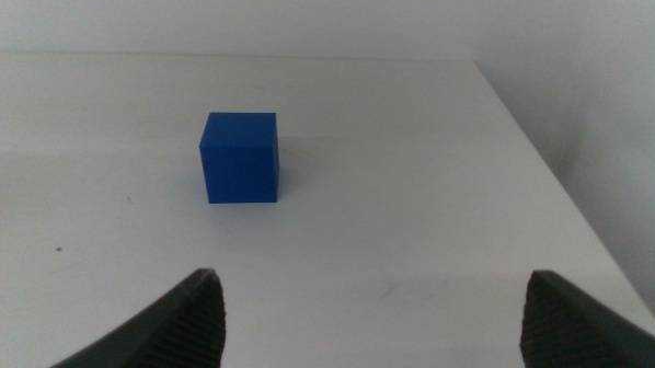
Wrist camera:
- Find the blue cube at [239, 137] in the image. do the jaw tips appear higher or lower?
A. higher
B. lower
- B. lower
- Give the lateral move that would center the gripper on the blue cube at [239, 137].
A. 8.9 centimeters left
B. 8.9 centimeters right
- A. 8.9 centimeters left
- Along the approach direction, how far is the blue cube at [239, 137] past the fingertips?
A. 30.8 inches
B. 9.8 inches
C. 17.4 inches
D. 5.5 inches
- B. 9.8 inches
